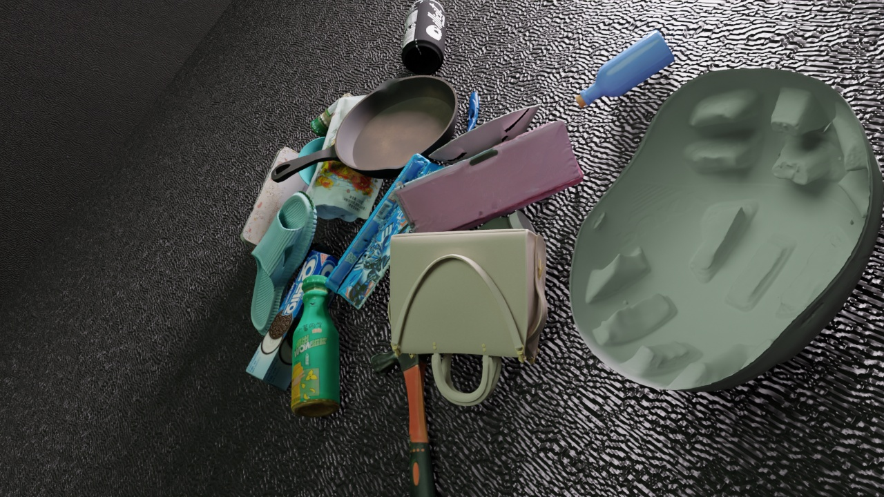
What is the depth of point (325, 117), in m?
1.334
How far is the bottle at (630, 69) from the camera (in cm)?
83.9
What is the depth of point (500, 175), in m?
0.760
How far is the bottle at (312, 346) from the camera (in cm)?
93.7
